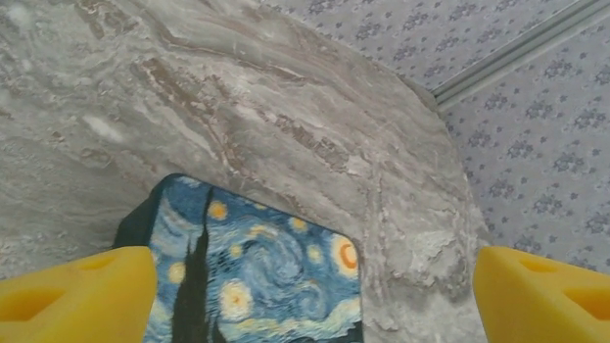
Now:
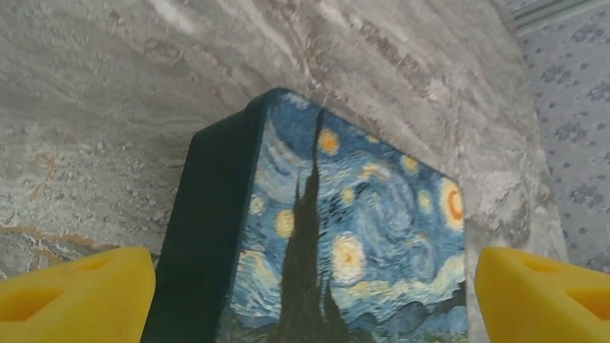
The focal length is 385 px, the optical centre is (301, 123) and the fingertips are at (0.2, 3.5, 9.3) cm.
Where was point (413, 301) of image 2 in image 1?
[303, 336]
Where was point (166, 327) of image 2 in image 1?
out of view
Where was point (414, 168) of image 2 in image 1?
[303, 227]
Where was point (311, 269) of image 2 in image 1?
[200, 308]
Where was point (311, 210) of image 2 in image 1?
[201, 262]
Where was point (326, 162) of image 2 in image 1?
[215, 225]
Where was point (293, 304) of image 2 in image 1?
[182, 335]
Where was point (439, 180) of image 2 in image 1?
[330, 236]
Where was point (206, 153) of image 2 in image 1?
[127, 231]
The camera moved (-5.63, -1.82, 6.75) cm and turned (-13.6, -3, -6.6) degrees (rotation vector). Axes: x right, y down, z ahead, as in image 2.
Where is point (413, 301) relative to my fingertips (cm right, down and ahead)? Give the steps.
In image 1: (303, 336)
Lens distortion: small
With the camera's turn undone = (303, 336) rotated by (13.6, 3, 6.6) degrees = (305, 229)
Disparity in x = 305 - 413 = -108 px
Pixels from centre = 305 - 301 = 4 px
Depth = (focal length · move right - pixels from centre · move ahead) / disparity = (385 · (-5.63) - 4 · 6.75) / (-108) = (-2167.55 - 27) / (-108) = -2194.55 / (-108) = 20.3 cm
Right of the camera = (x - centre x) · depth / focal length = (413 - 301) · 20.3 / 385 = 5.9 cm
Down from the camera = (y - centre y) · depth / focal length = (301 - 123) · 20.3 / 385 = 9.4 cm
From the fingertips = (right, down, depth) - fingertips = (5.9, 9.4, 20.3) - (0.2, 3.5, 9.3) = (5.7, 5.9, 11.0) cm
Between the fingers? no
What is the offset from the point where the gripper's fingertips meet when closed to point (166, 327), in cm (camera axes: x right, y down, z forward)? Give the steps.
In image 1: out of view, so can't triangulate
Estimated depth ≈ 15.5 cm
Right of the camera = (x - centre x) · depth / focal length = (166 - 301) · 15.5 / 385 = -5.4 cm
Down from the camera = (y - centre y) · depth / focal length = (327 - 123) · 15.5 / 385 = 8.2 cm
From the fingertips = (right, down, depth) - fingertips = (-5.4, 8.2, 15.5) - (0.2, 3.5, 9.3) = (-5.6, 4.7, 6.2) cm
Between the fingers? no
